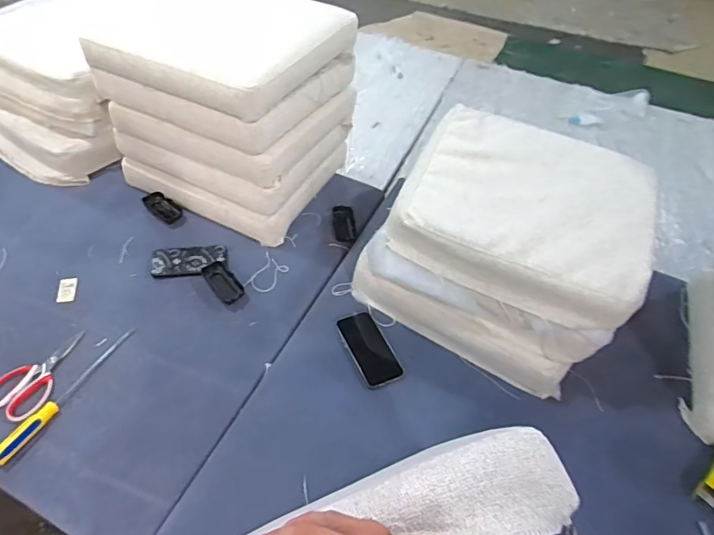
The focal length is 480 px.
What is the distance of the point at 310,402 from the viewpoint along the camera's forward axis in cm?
87.7

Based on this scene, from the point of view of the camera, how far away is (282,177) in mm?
1077

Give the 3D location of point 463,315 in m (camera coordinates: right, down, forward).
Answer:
(0.200, 0.091, 0.929)

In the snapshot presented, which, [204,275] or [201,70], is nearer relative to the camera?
[201,70]

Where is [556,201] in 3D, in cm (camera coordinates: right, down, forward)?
(37.2, -12.5, 93.7)

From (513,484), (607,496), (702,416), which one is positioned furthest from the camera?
(702,416)

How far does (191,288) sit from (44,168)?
596 millimetres

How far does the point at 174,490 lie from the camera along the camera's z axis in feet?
2.50

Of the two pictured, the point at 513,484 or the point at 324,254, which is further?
the point at 324,254

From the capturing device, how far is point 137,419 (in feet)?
2.74

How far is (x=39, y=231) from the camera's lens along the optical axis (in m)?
1.10

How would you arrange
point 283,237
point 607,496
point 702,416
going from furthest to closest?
point 283,237, point 702,416, point 607,496

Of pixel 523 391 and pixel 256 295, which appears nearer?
pixel 523 391

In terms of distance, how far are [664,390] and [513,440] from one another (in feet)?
2.42

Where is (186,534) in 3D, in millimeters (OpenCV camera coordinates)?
(-263, 410, 729)

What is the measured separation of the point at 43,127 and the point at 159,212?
16.11 inches

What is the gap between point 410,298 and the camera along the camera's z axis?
0.98m

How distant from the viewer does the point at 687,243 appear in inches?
64.17

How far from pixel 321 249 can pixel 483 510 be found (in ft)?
2.71

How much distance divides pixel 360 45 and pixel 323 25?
1.41 metres

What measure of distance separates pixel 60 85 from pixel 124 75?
0.987 ft

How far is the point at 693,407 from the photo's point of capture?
0.95 m

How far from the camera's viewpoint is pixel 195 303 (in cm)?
100.1
